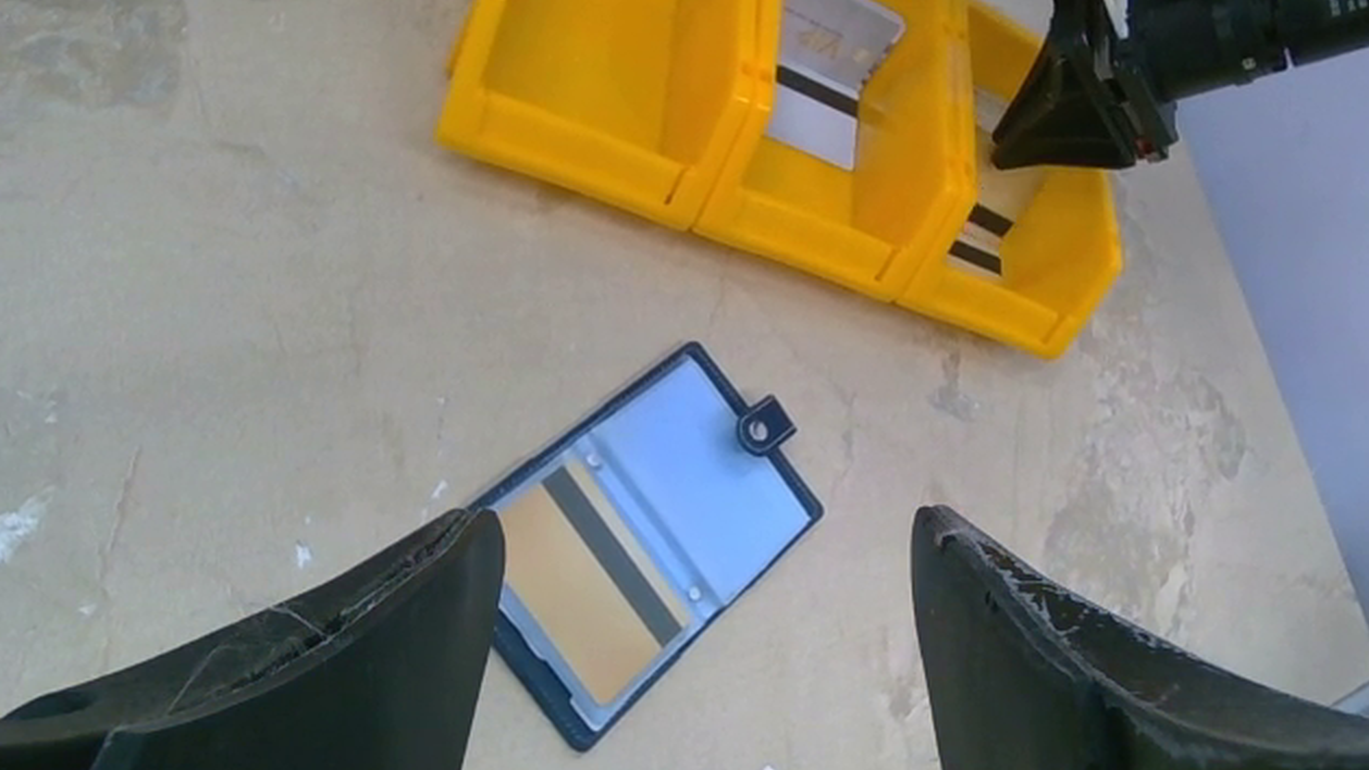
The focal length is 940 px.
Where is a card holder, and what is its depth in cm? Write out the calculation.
Location: (651, 514)
Edges: (548, 448), (718, 617)
Apparent size = √((718 − 548)² + (617 − 448)²) = 240 px
True size ≈ 10.3 cm
Depth = focal length × true size ÷ apparent size = 940 × 10.3 ÷ 240 = 40.3 cm
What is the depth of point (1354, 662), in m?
0.661
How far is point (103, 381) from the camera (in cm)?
31.8
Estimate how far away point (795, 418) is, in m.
0.468
